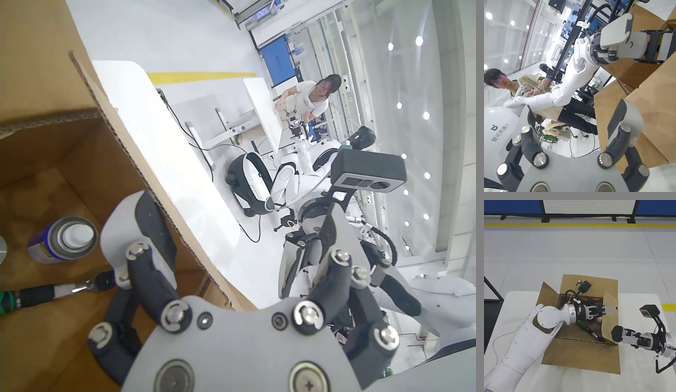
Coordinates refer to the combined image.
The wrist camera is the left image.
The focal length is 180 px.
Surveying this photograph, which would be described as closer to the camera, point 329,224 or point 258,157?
point 329,224

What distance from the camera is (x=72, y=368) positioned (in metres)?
0.18

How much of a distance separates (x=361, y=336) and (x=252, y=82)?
1629 mm

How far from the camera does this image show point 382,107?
568.7 cm

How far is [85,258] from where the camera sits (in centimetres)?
23.7

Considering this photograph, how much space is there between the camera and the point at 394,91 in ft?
17.52

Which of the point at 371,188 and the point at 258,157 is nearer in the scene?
the point at 371,188

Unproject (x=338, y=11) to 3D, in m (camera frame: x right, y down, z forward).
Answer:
(2.757, -5.309, 4.592)

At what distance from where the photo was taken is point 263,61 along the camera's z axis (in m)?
5.98

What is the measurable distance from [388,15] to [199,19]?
219.96 inches

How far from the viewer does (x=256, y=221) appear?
2.35m

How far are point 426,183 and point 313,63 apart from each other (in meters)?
5.41

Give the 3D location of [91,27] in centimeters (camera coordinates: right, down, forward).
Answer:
(-96.6, -107.5, 100.5)

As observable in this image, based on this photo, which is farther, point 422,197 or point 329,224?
point 422,197

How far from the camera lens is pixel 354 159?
0.583 ft

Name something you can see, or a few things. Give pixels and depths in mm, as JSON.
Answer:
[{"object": "white nozzle", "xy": [78, 236], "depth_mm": 159}]

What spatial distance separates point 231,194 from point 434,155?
646.2cm

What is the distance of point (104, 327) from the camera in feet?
0.21
